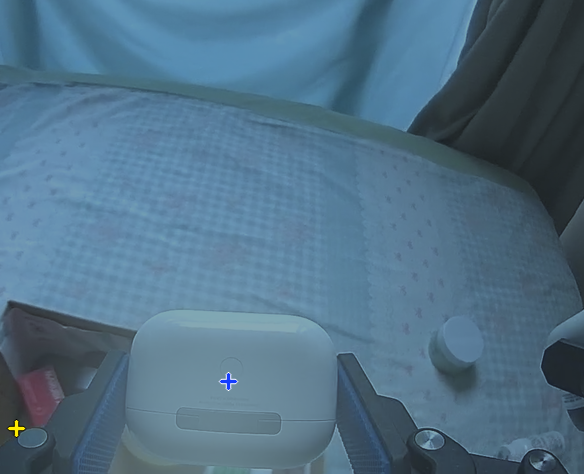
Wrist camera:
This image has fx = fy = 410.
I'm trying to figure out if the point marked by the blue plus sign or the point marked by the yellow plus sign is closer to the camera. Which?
the point marked by the blue plus sign

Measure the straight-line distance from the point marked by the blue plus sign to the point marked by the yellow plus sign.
14.7 in

